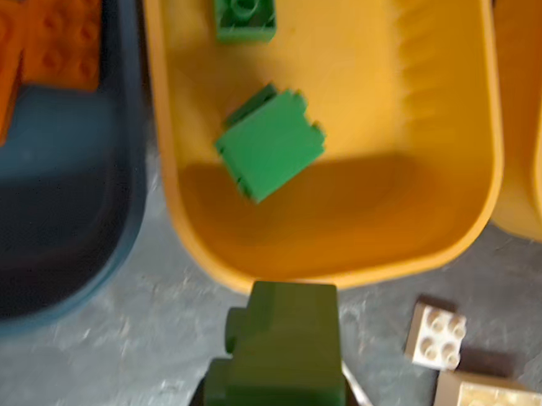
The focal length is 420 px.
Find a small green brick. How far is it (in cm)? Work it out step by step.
Location: (269, 144)
Edges: (229, 170), (304, 112)
Span in pixels = √((304 − 229)² + (170 − 112)²) = 95 px
Actual span ≈ 4.1 cm
Distance from the camera = focal length × actual span ÷ span in pixels = 420 × 4.1 ÷ 95 = 18.1 cm
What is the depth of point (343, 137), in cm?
25.2
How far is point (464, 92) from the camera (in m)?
0.22
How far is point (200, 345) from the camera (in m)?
0.23
